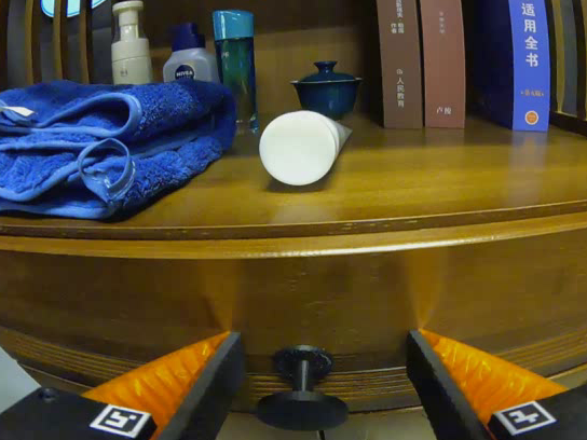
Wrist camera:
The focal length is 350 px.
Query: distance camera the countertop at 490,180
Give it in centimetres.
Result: 15.5 centimetres.
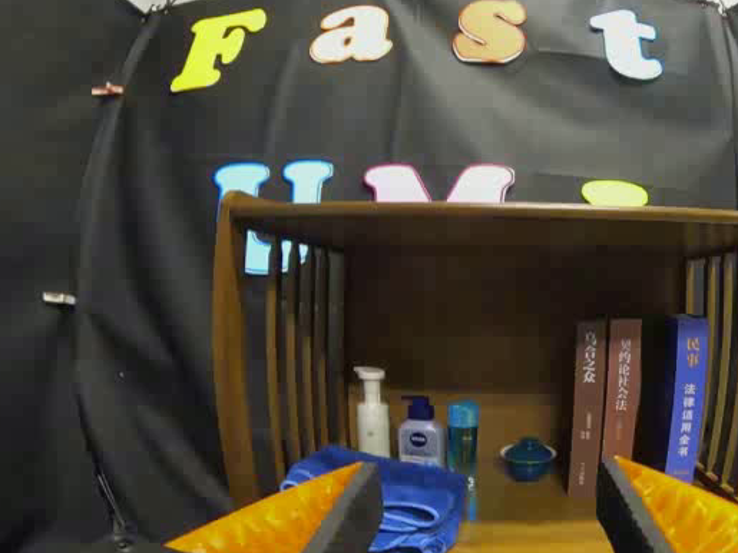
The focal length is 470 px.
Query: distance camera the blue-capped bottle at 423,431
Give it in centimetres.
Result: 59.0 centimetres.
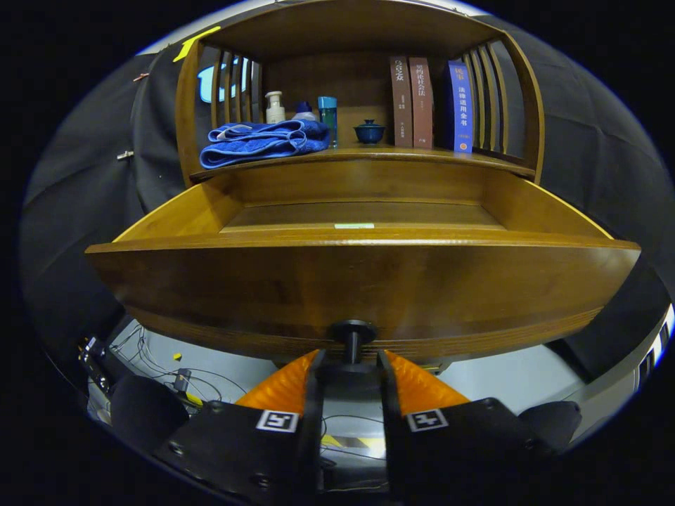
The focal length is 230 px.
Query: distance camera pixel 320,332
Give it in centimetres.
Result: 14.4 centimetres.
